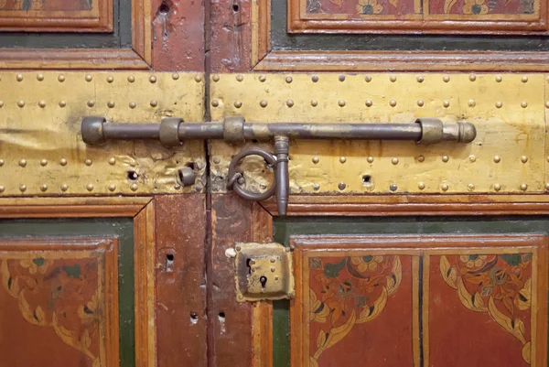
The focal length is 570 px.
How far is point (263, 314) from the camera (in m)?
0.707
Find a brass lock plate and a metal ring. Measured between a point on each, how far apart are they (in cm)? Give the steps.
Brass lock plate: at (263, 272), depth: about 69.6 cm
Metal ring: at (233, 172), depth: about 67.2 cm
Gap across the image: about 12.6 cm
Depth gap = 69.6 - 67.2 = 2.4 cm
Total distance = sqrt(gap across the image^2 + depth gap^2) = sqrt(12.6^2 + 2.4^2) = 12.8 cm
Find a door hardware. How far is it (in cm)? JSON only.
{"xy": [271, 133], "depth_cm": 66.3}
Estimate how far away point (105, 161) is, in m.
0.684
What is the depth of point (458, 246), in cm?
70.8
